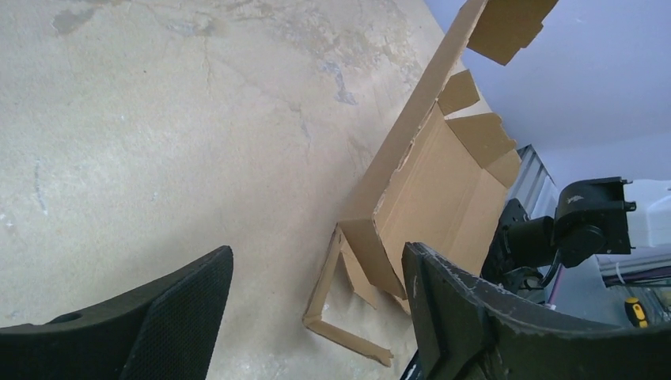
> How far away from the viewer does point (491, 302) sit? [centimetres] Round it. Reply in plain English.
Roughly 8 centimeters from the viewpoint.
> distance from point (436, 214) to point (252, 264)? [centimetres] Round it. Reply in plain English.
Roughly 20 centimeters in a straight line.
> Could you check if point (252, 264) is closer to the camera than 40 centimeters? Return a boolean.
True
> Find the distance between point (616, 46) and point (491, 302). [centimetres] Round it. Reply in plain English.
Roughly 66 centimeters in a straight line.
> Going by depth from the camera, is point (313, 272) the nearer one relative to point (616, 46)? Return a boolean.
True
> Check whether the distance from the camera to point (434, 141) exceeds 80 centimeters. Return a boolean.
False
